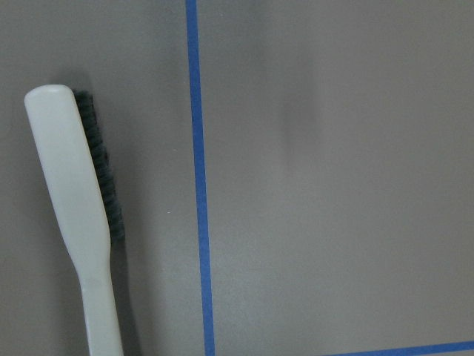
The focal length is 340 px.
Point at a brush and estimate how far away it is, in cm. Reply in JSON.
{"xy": [61, 116], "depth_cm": 27.4}
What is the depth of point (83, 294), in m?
0.28
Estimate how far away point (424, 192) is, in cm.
34.7
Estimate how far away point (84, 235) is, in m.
0.28
